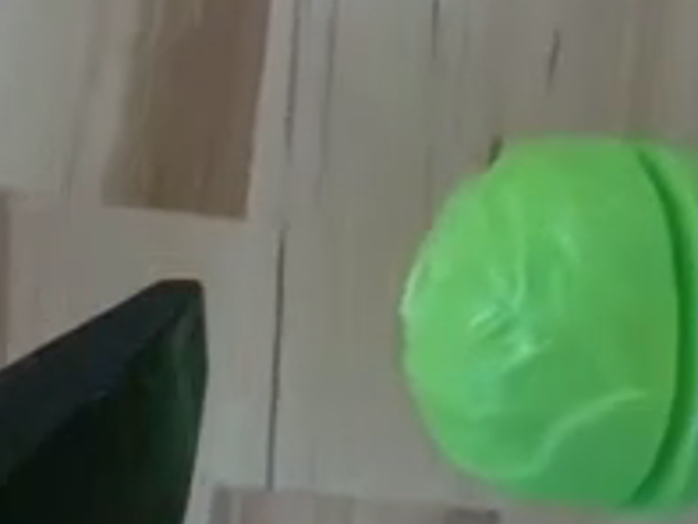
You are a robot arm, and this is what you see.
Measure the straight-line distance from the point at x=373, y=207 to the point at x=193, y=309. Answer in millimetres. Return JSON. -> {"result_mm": 74}
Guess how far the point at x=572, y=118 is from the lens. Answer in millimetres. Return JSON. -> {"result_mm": 174}
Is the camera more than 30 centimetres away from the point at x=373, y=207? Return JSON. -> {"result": false}
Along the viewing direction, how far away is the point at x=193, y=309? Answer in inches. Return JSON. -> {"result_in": 4.1}
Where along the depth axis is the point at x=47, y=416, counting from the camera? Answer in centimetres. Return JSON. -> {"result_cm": 7.8}
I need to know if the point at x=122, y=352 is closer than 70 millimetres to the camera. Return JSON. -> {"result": false}
